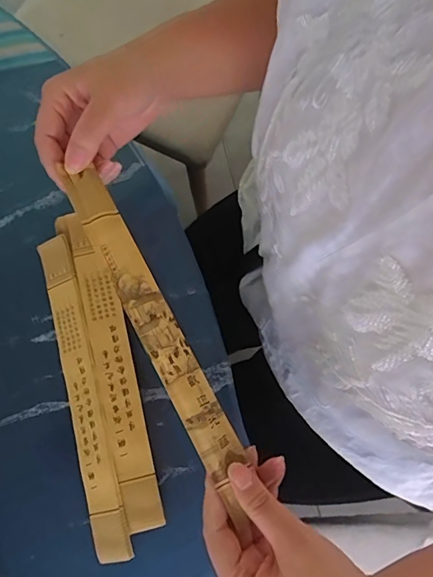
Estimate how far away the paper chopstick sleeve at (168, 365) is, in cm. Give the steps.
Opposite edges: (75, 175), (253, 531)
Actual span: about 25.9 cm
Span in pixels = sqrt((253 - 75)^2 + (531 - 175)^2) = 398 px
Focal length: about 460 px
Distance from the camera = focal length * actual span / span in pixels = 460 * 25.9 / 398 = 29.9 cm
